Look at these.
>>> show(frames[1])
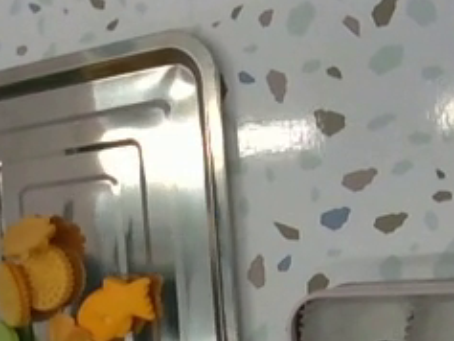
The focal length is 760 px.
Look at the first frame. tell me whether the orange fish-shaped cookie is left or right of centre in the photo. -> left
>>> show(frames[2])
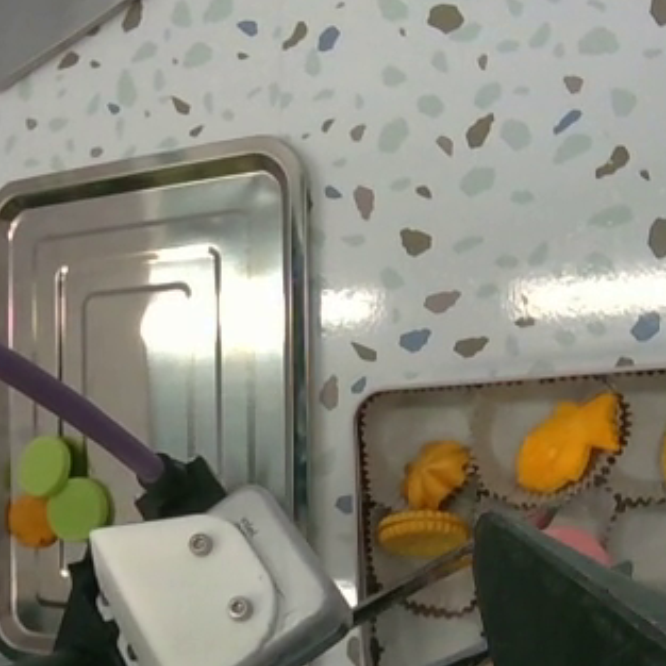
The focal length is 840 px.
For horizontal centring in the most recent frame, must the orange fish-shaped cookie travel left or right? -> left
